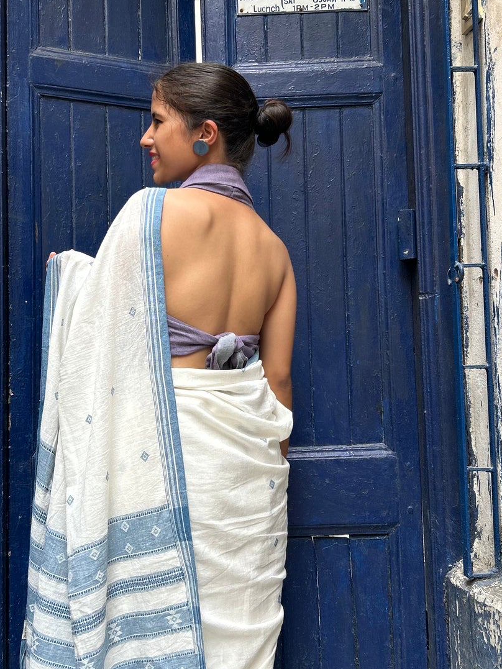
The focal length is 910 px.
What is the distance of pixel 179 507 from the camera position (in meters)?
2.03

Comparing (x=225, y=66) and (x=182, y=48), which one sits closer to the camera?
(x=225, y=66)

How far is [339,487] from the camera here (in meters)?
2.71

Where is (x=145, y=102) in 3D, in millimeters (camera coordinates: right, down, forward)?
(-325, -714, 2766)

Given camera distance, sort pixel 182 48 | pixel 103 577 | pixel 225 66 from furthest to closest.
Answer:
pixel 182 48, pixel 225 66, pixel 103 577

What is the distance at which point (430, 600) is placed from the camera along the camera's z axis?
269 cm

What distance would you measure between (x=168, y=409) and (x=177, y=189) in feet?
1.78

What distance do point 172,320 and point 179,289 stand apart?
79 millimetres

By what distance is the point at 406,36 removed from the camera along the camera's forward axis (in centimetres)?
277

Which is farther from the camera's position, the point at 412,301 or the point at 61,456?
the point at 412,301

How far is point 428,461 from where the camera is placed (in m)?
2.68

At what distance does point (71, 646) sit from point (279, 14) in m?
1.91

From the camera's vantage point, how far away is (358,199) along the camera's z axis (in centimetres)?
277

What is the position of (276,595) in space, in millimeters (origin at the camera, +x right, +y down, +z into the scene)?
(61, 638, 2246)

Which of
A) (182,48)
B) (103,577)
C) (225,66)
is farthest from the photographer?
(182,48)

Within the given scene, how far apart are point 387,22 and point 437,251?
0.74 metres

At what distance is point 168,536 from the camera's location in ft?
6.66

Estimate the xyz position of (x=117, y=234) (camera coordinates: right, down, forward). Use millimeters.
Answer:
(-312, -234, 2101)

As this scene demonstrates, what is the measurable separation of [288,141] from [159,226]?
0.59 meters

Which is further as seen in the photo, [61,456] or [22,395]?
[22,395]

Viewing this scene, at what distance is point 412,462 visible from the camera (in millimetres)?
2734

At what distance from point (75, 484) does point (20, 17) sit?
4.60 feet

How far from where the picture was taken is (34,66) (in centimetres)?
259
